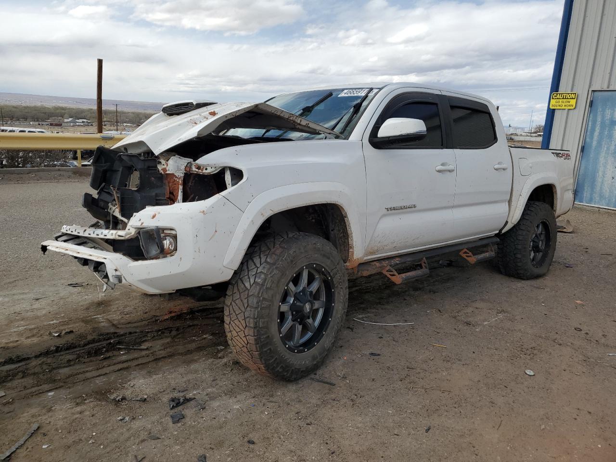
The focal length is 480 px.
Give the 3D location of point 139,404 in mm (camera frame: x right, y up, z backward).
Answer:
(-1005, -1037, -2871)

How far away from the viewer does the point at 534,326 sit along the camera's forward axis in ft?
14.0

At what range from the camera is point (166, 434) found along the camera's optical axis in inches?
102

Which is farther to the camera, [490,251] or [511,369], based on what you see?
[490,251]

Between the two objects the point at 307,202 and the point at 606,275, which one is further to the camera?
the point at 606,275

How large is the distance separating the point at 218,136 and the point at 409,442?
248 centimetres

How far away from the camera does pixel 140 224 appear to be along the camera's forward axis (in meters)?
2.77

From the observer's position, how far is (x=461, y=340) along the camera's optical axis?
3.91 meters

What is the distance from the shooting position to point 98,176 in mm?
3469

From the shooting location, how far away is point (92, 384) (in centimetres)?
309

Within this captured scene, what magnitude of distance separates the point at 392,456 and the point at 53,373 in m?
2.26

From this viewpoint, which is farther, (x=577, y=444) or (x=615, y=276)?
(x=615, y=276)

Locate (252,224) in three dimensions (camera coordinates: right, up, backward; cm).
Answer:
(-33, 4, -287)

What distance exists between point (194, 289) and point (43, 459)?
1195 millimetres

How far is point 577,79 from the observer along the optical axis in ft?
34.7

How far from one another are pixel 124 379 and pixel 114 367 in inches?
8.1

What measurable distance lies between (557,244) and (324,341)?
578 centimetres

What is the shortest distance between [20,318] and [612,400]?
14.7ft

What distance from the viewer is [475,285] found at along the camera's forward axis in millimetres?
5410

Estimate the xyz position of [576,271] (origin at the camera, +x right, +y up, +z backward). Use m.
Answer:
(3.40, -0.51, -6.09)

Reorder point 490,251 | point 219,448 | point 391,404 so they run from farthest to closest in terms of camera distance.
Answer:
1. point 490,251
2. point 391,404
3. point 219,448

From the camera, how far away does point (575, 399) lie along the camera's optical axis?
10.2 ft

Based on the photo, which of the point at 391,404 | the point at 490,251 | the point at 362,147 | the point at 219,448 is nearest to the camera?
the point at 219,448
